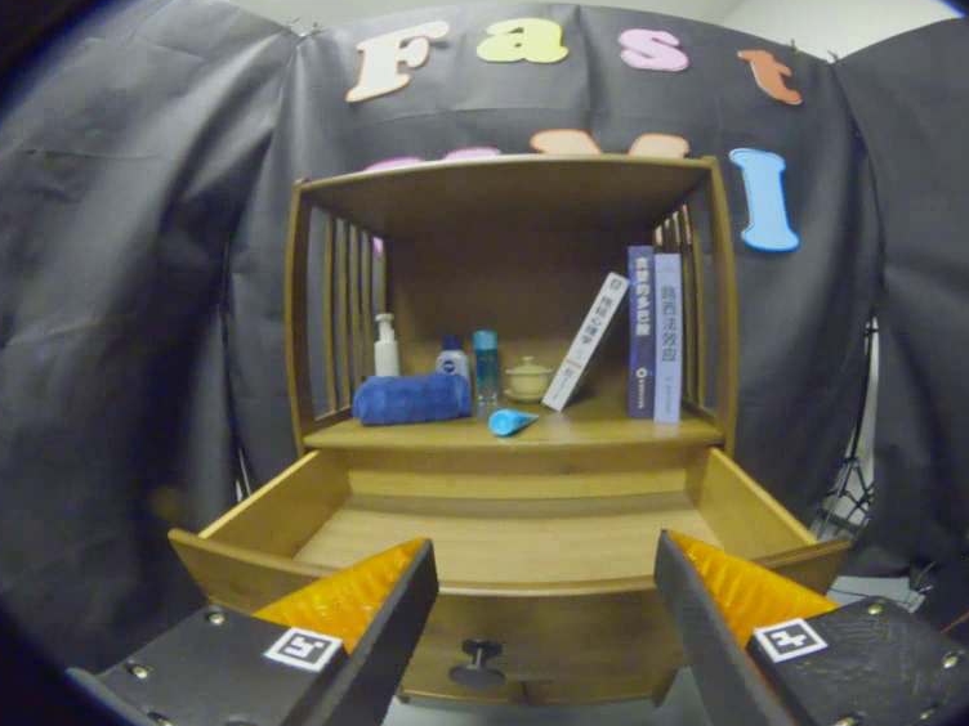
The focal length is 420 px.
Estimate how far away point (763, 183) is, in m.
0.813
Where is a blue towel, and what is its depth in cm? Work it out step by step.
Location: (398, 399)
Opposite edges: (351, 403), (470, 395)
Size in the image = sqrt((470 - 351)^2 + (403 - 395)^2) = 119 px
True size ≈ 17.3 cm
Depth = focal length * true size / size in the image = 420 * 17.3 / 119 = 61.1 cm
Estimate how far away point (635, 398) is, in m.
0.585
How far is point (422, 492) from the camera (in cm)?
57.5
